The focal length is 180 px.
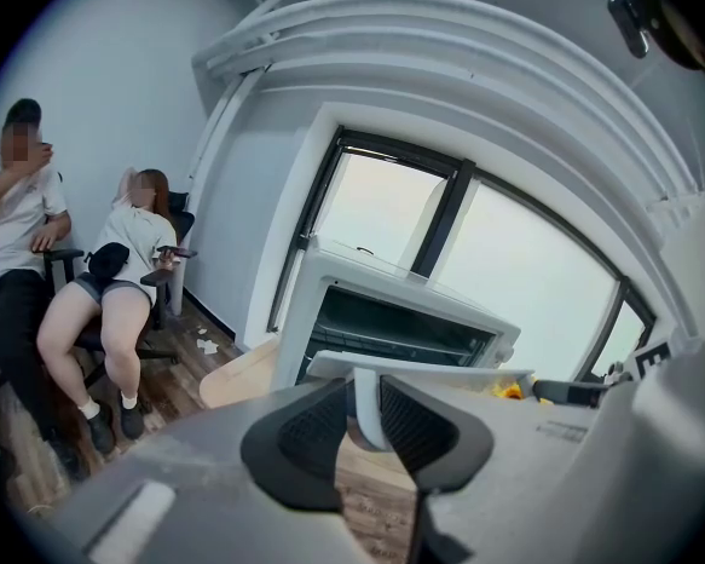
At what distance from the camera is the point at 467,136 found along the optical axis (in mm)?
678

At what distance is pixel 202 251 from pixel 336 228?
1148 millimetres

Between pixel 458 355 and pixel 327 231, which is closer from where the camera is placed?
pixel 458 355

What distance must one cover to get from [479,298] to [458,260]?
0.275 m

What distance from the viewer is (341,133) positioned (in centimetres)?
110.1

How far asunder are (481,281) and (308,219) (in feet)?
4.047

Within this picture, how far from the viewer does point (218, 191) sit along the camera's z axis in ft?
3.795

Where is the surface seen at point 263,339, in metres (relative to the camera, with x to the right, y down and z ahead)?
(-0.744, 0.478, 1.392)

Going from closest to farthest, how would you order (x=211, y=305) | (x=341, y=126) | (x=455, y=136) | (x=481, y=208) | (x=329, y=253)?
(x=329, y=253), (x=455, y=136), (x=481, y=208), (x=341, y=126), (x=211, y=305)

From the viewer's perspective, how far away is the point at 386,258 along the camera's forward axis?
1196 millimetres

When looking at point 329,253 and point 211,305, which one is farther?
point 211,305

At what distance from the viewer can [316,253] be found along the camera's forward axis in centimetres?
16.1

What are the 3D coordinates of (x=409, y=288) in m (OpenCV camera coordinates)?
(0.061, 0.007, 0.191)

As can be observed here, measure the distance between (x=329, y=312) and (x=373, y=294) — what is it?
0.218ft

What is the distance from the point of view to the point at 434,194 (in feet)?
3.330

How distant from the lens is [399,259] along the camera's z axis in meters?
1.162

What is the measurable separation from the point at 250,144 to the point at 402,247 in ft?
4.287

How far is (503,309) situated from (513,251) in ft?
1.229

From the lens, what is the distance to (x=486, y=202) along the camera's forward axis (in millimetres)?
936

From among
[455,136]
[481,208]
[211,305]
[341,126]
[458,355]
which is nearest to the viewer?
[458,355]

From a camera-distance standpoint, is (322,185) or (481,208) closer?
(481,208)

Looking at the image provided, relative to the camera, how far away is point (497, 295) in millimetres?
970

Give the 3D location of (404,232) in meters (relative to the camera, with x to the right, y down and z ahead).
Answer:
(0.337, -0.319, 1.135)
